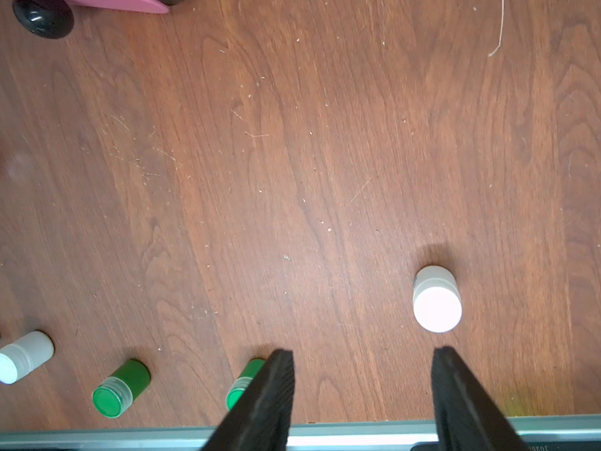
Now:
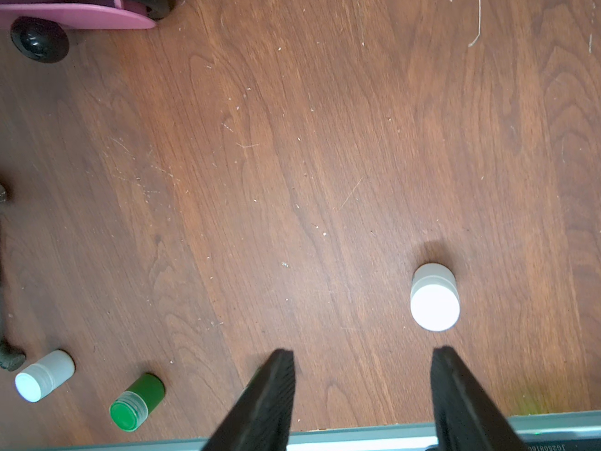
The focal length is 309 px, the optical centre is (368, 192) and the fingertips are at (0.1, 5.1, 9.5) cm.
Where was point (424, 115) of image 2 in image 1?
[439, 119]
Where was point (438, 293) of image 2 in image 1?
[443, 296]
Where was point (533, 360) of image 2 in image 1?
[524, 364]
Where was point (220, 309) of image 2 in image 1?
[215, 298]
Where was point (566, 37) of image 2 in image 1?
[582, 57]
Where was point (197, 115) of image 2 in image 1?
[205, 100]
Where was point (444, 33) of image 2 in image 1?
[465, 40]
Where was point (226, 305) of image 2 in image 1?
[221, 295]
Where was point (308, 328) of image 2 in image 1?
[305, 323]
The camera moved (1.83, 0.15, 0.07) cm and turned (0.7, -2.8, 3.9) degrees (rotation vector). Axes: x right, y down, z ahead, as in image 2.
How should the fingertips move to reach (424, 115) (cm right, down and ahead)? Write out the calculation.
Match in image 1: (439, 119)
Lens distortion: small
Corrected for the turn = (439, 119) rotated by (-0.7, 2.8, -3.9) degrees = (450, 117)
Parallax in x = 450 − 424 = 26 px
Pixels from centre = 450 − 368 = 82 px
Depth = (focal length × move right − pixels from centre × move ahead) / parallax = (309 × 1.83 − 82 × 0.07) / 26 = (565.47 − 5.74) / 26 = 559.73 / 26 = 21.5 cm
Right of the camera ≈ 3.9 cm
Down from the camera ≈ -5.0 cm
From the fingertips = (right, down, depth) − fingertips = (3.9, -5.0, 21.5) − (0.1, 5.1, 9.5) = (3.8, -10.1, 12.0) cm
If I closed now, would that point be between the fingertips? no
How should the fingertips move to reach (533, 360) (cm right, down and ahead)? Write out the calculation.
Match in image 1: (524, 364)
Lens distortion: small
Corrected for the turn = (524, 364) rotated by (-0.7, 2.8, -3.9) degrees = (557, 362)
Parallax in x = 557 − 533 = 24 px
Pixels from centre = 557 − 368 = 189 px
Depth = (focal length × move right − pixels from centre × move ahead) / parallax = (309 × 1.83 − 189 × 0.07) / 24 = (565.47 − 13.23) / 24 = 552.24 / 24 = 23.0 cm
Right of the camera ≈ 12.3 cm
Down from the camera ≈ 11.7 cm
From the fingertips = (right, down, depth) − fingertips = (12.3, 11.7, 23.0) − (0.1, 5.1, 9.5) = (12.2, 6.6, 13.5) cm
If I closed now, would that point be between the fingertips? no
